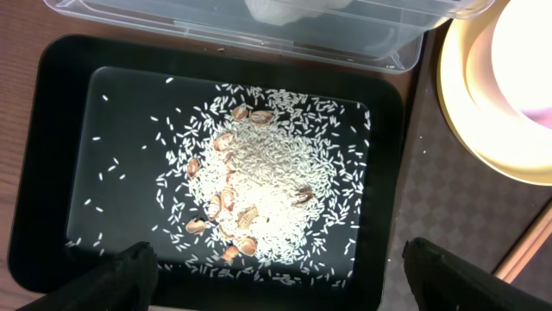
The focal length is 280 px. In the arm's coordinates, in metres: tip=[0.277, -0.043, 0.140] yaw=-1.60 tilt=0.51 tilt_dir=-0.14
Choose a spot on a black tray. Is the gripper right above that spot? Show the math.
Black tray: at (45, 267)
Where the gripper would land: (265, 204)
Gap right in the image ≈ -0.171 m
Gap up in the image ≈ -0.048 m
Image right, in the arm's axes = (cos(yaw), sin(yaw)) = (cos(-1.60), sin(-1.60)) = (-0.029, -1.000)
Image up, in the arm's axes = (-sin(yaw), cos(yaw)) = (1.000, -0.029)
Move = gap right · image right + gap up · image up = -0.171 · (-0.029, -1.000) + (-0.048) · (1.000, -0.029) = (-0.043, 0.172) m
Target = tip + move = (0.277, -0.043) + (-0.043, 0.172) = (0.234, 0.129) m
Distance to move = √((-0.043)² + 0.172²) = 0.177 m
Lined up (within 0.02 m)? 0.177 ≥ 0.02, so no
